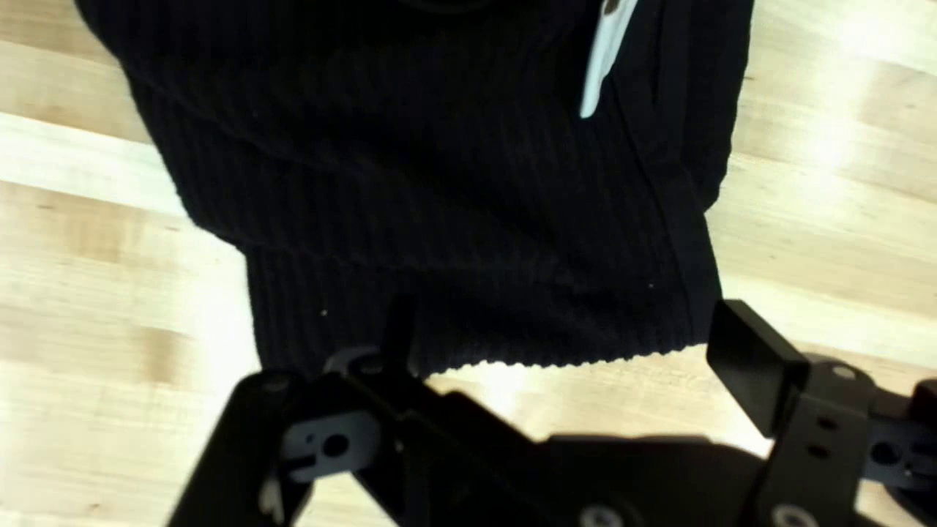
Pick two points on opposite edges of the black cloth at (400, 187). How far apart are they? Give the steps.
Real size ≈ 20.9 cm
Endpoints: (177, 187), (718, 187)
Size in the image = 718 − 177 = 541 px
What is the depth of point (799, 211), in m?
0.258
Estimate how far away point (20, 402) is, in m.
0.244
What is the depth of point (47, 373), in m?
0.241
